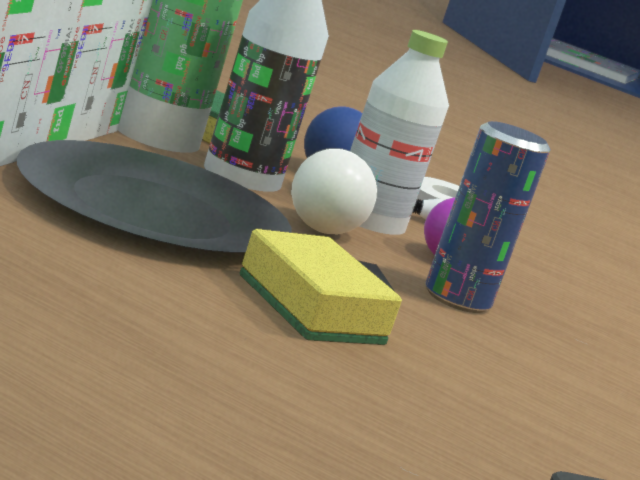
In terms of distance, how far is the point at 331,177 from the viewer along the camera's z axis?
107.3 centimetres

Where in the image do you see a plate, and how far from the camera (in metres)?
(149, 194), 1.053 metres

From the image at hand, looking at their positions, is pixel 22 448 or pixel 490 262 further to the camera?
pixel 490 262

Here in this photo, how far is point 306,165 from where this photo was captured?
108.9 centimetres

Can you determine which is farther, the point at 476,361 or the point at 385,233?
the point at 385,233

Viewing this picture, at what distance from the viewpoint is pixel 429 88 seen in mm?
1131

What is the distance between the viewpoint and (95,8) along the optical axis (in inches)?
42.11

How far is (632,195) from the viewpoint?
5.290 ft

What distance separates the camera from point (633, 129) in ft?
6.75

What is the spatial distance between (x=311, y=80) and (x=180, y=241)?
25.9 cm

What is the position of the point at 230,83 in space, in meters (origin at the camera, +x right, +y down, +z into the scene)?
(-0.073, -0.128, 1.157)

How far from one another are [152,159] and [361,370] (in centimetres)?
32.4

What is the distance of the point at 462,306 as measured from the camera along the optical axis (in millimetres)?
1029

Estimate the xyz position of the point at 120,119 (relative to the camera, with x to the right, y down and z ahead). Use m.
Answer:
(-0.170, -0.103, 1.205)

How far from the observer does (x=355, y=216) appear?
108.4 cm

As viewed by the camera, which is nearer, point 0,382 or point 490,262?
point 0,382

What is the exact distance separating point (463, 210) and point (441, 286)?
5.9 cm

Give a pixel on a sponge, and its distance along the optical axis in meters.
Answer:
[319, 288], 0.879 meters

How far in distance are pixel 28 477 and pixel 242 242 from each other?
1.259ft
